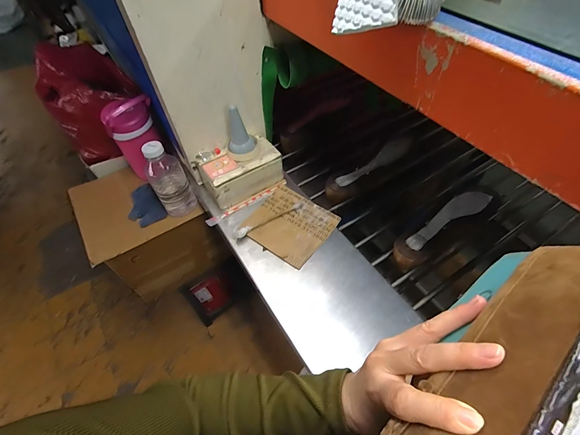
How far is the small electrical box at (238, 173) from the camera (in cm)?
82.0
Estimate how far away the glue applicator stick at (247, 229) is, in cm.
75.7
